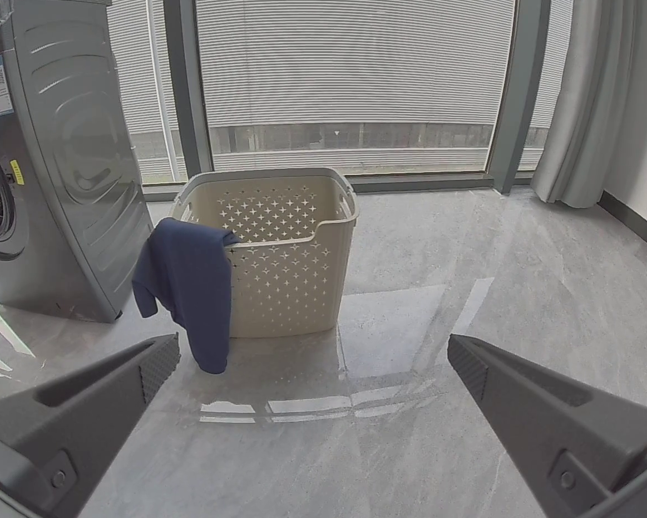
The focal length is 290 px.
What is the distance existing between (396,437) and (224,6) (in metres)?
1.421

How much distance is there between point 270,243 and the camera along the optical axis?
52.1 cm

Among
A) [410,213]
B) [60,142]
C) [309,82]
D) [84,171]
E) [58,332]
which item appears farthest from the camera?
[410,213]

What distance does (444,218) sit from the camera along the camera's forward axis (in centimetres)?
117.2

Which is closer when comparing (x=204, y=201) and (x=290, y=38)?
(x=204, y=201)

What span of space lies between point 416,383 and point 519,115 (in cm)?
124.0

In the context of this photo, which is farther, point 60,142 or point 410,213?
point 410,213

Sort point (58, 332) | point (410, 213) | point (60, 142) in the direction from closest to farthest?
point (60, 142) < point (58, 332) < point (410, 213)

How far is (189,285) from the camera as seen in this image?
50.4 cm

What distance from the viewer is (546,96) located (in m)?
1.083

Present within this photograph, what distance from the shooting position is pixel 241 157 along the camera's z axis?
3.993ft

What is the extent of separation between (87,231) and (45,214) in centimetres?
12.1

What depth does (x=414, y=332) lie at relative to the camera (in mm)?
757

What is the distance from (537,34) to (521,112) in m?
0.361

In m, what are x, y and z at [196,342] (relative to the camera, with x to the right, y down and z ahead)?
(-0.262, 0.184, 0.579)

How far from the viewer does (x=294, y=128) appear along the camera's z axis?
116.1cm

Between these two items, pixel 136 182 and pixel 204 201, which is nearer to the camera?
pixel 204 201

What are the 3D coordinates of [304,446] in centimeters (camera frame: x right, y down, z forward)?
(-3.3, 37.8, 54.4)

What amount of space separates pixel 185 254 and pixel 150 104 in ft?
3.094

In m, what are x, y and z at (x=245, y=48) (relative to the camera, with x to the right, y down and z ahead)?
(-0.306, -0.810, 0.903)

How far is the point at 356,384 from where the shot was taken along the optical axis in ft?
2.141

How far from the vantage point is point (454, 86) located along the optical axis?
1.111 m

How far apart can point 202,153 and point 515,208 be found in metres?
1.459
